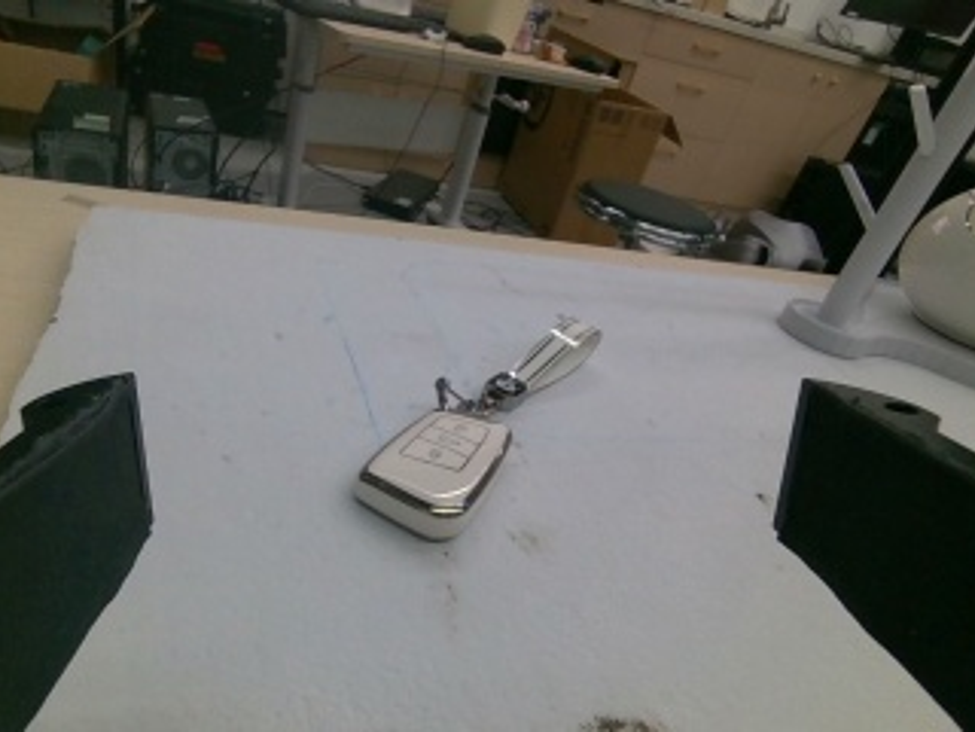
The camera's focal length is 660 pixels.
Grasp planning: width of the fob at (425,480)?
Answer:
0.039 m
